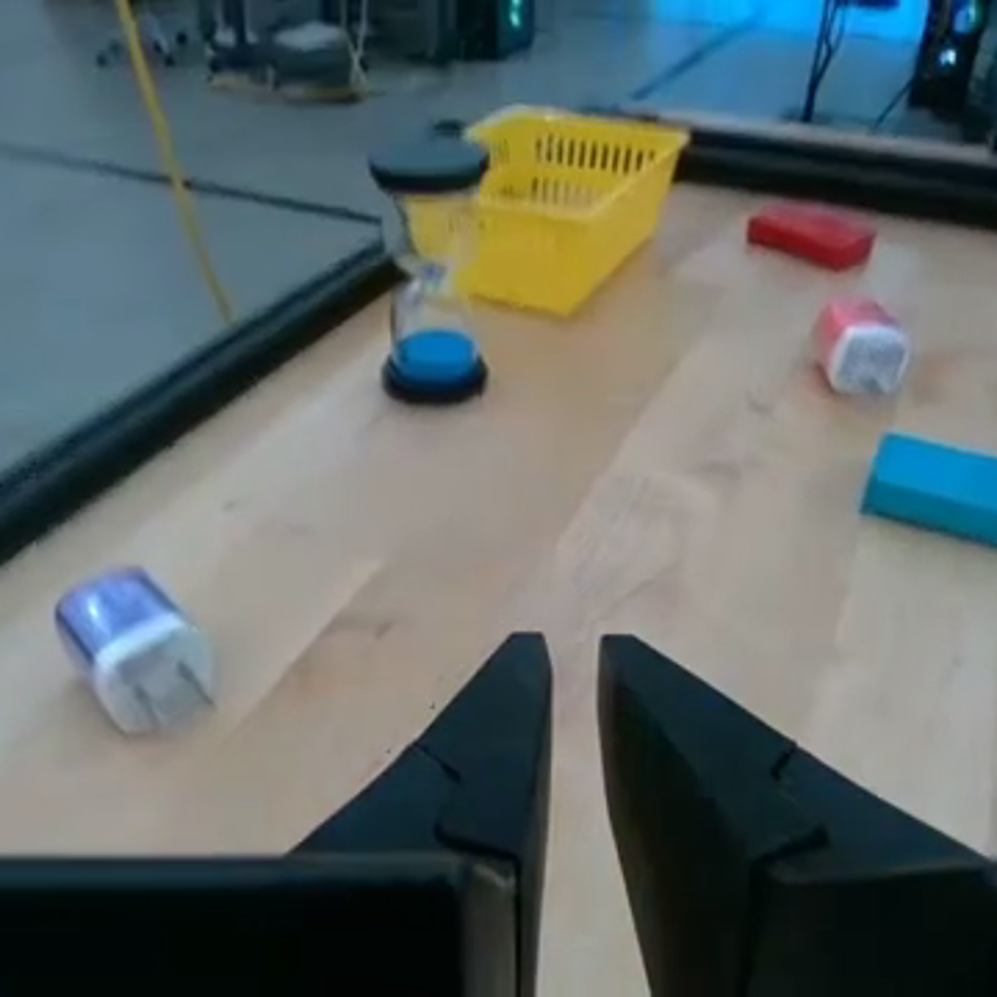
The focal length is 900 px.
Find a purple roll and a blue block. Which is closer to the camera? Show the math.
Purple roll: pixel (134, 643), depth ≈ 23.2 cm
Blue block: pixel (959, 494), depth ≈ 30.4 cm
Compare the depths: 23.2 < 30.4
Closer to the camera: purple roll
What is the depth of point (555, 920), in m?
0.203
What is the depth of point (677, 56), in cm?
410.9
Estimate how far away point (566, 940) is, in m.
0.200
